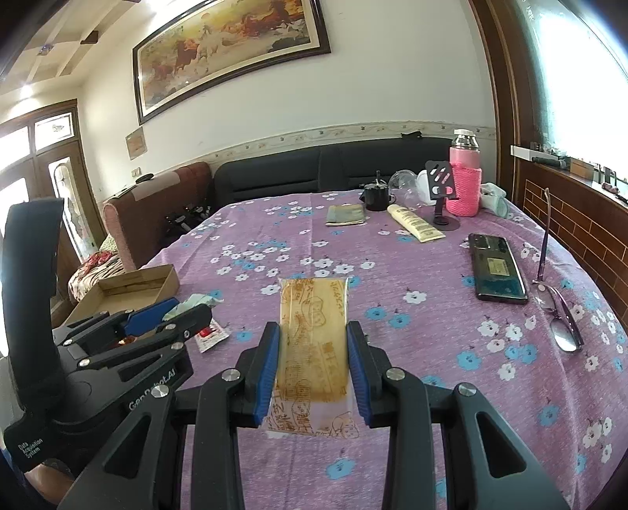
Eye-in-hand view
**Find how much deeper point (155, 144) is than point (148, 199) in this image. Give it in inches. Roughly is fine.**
22

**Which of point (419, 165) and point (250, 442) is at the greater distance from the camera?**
point (419, 165)

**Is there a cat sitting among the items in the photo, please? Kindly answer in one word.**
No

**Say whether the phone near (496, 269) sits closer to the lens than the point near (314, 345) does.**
no

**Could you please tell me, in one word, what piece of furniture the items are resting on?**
Table

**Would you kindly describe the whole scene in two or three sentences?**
A black gripper holds a clear-wrapped, yellowish item above a purple cloth with blue and white flowers. Around it are a phone, a pair of glasses, a pink bottle, a tube and an open cardboard box. Behind them are dark seating, a large framed picture on a pale wall, and a bright window to the right.

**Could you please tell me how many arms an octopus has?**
An octopus has eight arms.

